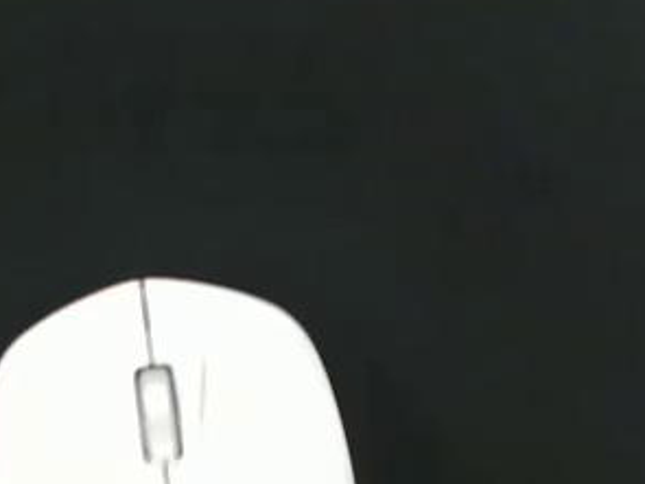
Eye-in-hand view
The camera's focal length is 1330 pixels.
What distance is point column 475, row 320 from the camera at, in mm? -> 256 millimeters
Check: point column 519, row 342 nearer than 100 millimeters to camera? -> no
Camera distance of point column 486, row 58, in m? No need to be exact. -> 0.26 meters
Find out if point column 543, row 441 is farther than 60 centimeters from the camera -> no
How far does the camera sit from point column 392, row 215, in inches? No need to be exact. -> 10 inches
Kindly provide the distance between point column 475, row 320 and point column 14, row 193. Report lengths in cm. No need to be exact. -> 9 centimeters
